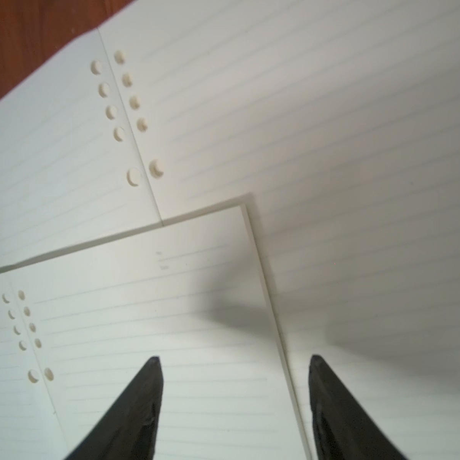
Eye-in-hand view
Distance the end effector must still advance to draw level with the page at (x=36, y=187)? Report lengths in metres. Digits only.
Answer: 0.07
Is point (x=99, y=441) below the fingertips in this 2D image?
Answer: yes
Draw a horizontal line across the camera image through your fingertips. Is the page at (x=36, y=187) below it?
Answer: no
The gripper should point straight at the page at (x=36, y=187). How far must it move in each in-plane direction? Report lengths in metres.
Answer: left: 0.11; up: 0.04
